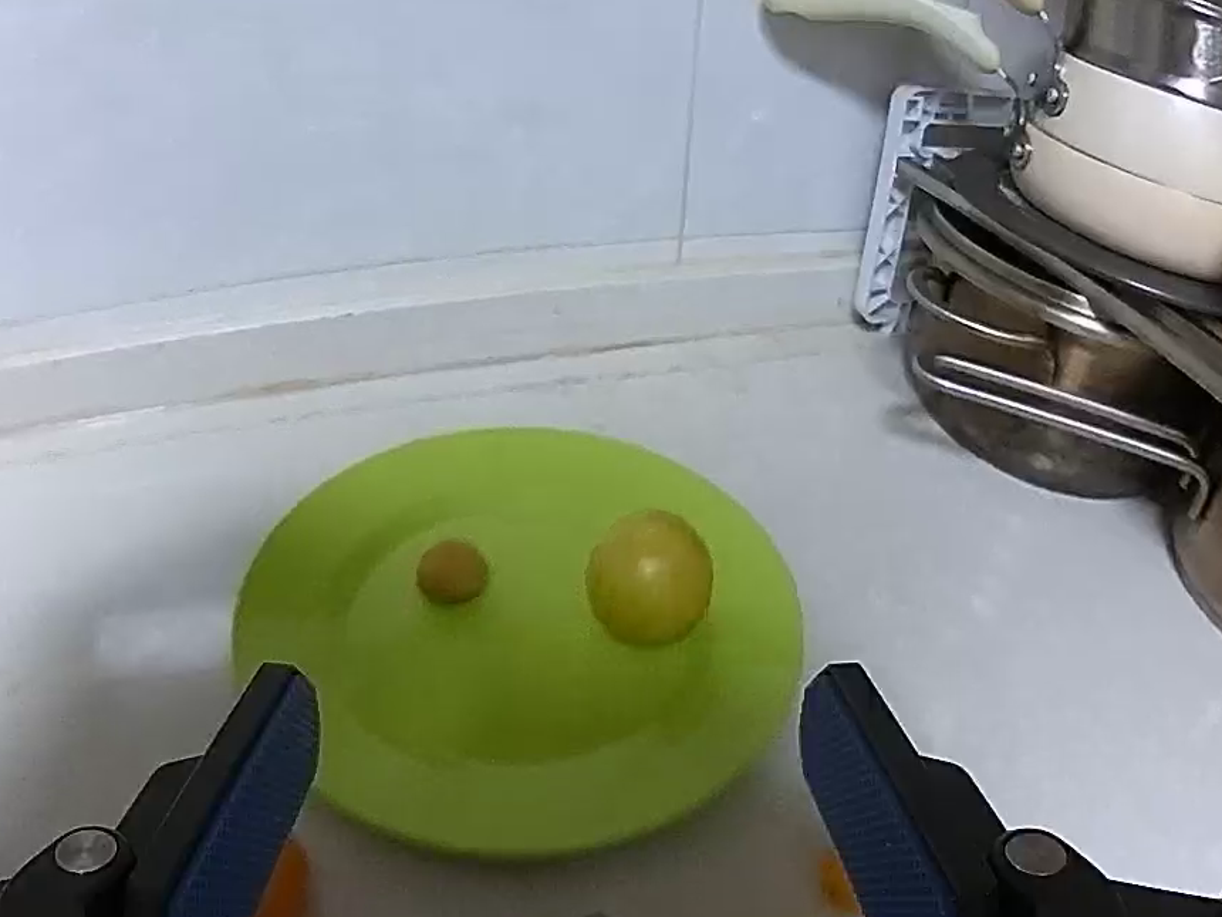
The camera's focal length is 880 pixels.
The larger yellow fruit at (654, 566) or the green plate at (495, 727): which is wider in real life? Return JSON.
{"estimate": "green plate"}
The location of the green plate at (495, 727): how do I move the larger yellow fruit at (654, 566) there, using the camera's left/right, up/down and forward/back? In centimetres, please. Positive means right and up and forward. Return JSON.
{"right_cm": -5.9, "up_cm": -5.8, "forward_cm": -1.5}
